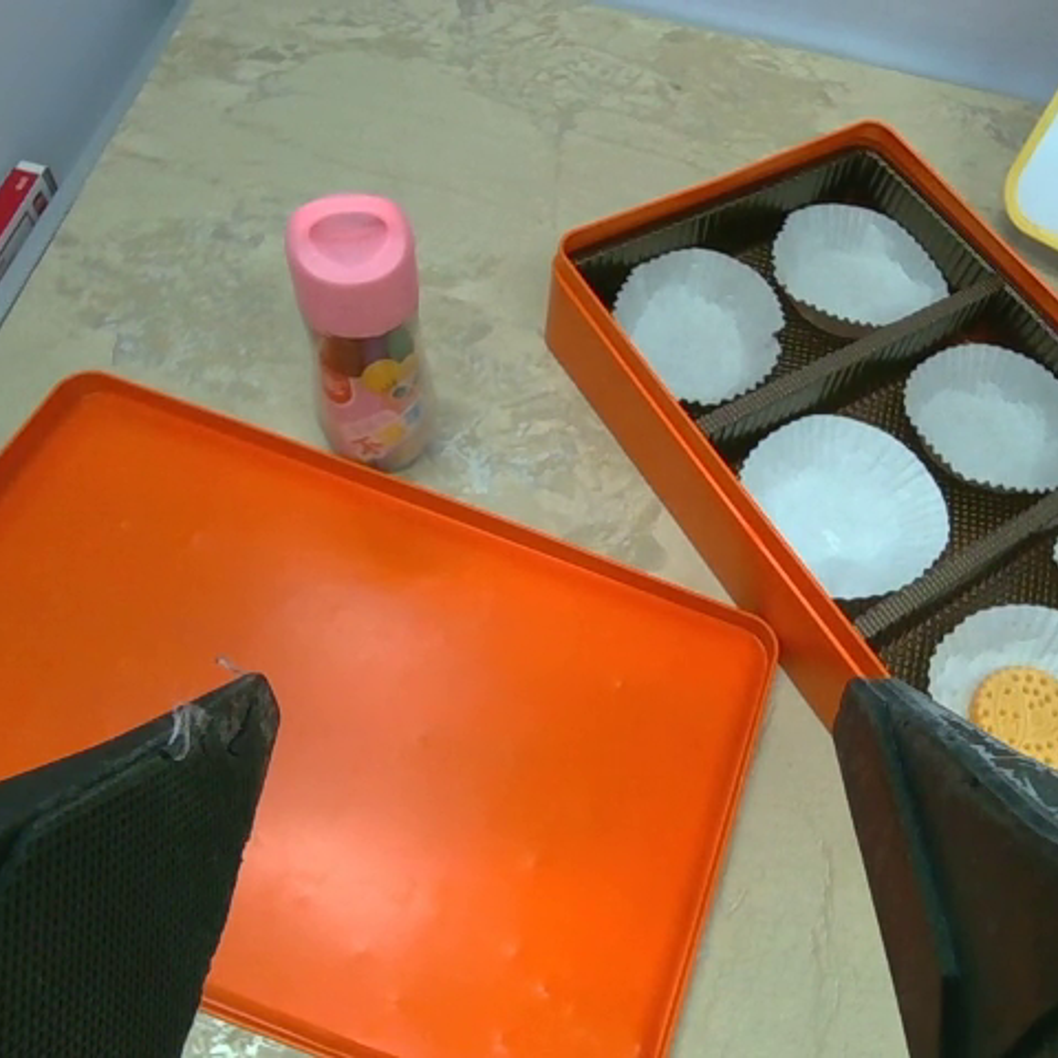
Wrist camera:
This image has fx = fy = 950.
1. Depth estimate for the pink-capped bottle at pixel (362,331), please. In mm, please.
328 millimeters
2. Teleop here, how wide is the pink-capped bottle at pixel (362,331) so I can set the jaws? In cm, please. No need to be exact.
4 centimeters
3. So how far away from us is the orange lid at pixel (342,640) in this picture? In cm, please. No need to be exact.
37 centimeters
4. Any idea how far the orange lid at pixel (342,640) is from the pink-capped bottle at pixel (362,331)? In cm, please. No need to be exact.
12 centimeters
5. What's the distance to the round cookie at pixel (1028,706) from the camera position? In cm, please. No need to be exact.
39 centimeters
